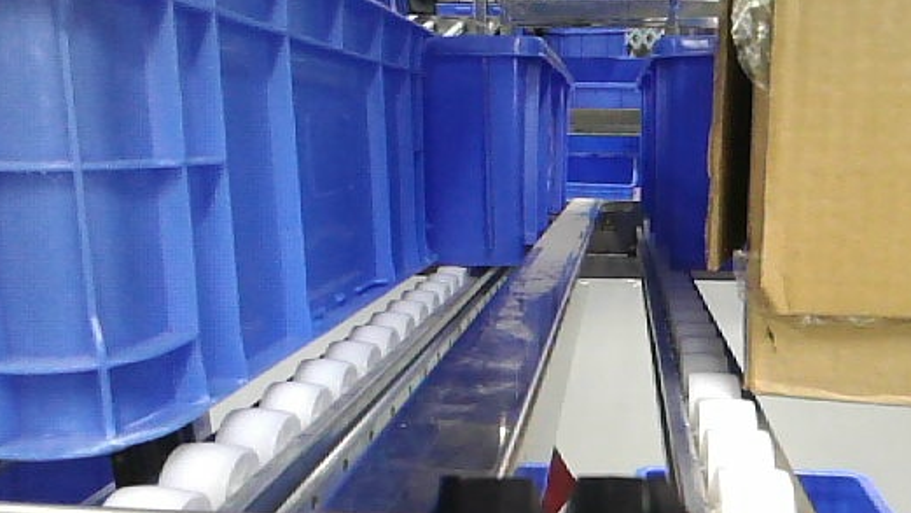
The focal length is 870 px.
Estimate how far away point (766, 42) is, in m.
0.31
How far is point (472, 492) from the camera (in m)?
0.10
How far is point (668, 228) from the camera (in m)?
0.70
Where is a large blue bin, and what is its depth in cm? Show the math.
Pixel: (495, 100)
Edges: (492, 264), (498, 38)
Apparent size = √((498 − 492)² + (264 − 38)²) = 226 px
True size ≈ 16.4 cm
Distance from the camera = focal length × true size / apparent size = 870 × 16.4 / 226 = 63.1 cm
